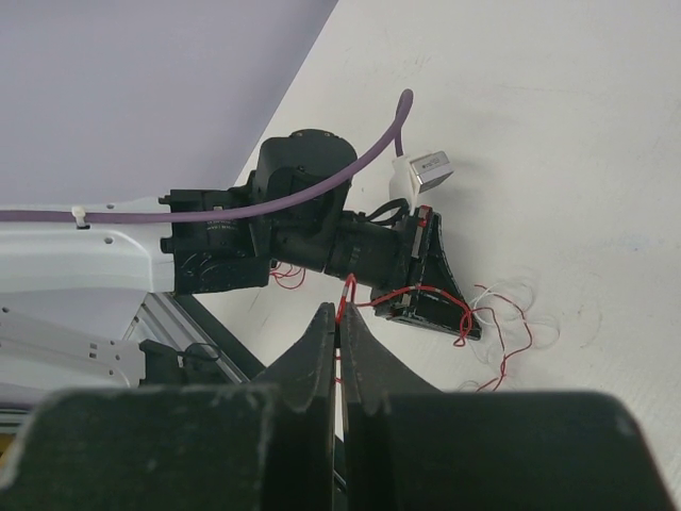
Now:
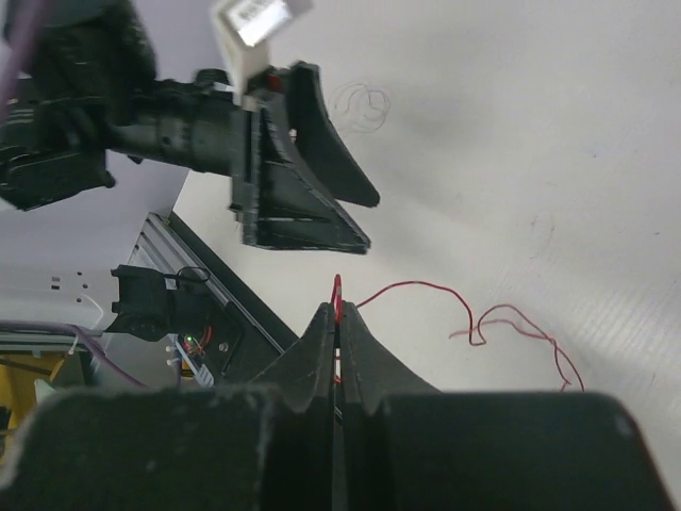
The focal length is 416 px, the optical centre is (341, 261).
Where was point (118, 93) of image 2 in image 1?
moved
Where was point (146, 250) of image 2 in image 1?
[146, 323]
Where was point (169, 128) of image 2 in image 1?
moved
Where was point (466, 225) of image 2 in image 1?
[508, 311]
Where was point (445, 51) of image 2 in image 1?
[474, 147]
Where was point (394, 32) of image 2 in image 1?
[421, 127]
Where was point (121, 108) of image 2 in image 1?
moved
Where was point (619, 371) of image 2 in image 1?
out of view
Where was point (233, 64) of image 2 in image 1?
moved
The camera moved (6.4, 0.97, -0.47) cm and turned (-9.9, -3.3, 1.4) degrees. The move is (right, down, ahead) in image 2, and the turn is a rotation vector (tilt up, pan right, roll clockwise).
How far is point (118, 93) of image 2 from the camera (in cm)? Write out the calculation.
Same point in image 1: it moved, so can't triangulate
Depth by eye ≈ 25.9 cm
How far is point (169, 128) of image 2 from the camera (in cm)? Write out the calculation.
Same point in image 1: it moved, so can't triangulate
Depth by eye ≈ 27.7 cm
